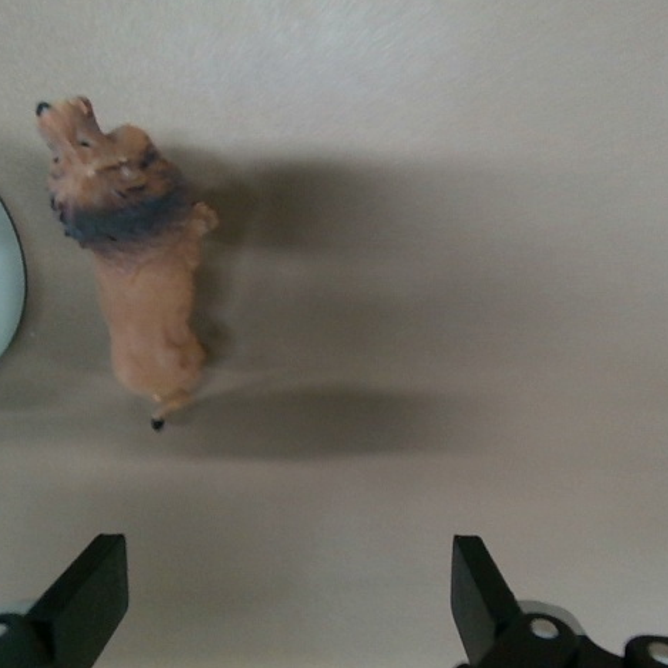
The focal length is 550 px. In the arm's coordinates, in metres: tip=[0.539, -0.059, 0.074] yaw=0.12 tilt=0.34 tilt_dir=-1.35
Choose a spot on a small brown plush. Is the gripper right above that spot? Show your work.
Small brown plush: at (120, 198)
Going straight down, the gripper lands at: (294, 402)
Gap right in the image ≈ -0.038 m
Gap up in the image ≈ 0.100 m
Image right, in the arm's axes = (cos(yaw), sin(yaw)) = (cos(0.12), sin(0.12)) = (0.993, 0.120)
Image up, in the arm's axes = (-sin(yaw), cos(yaw)) = (-0.120, 0.993)
Move = gap right × image right + gap up × image up = -0.038 × (0.993, 0.120) + 0.100 × (-0.120, 0.993) = (-0.050, 0.095) m
Goal = tip + move = (0.539, -0.059) + (-0.050, 0.095) = (0.489, 0.036) m
Distance to move = √((-0.050)² + 0.095²) = 0.107 m
Lined up (within 0.02 m)? 0.107 ≥ 0.02, so no
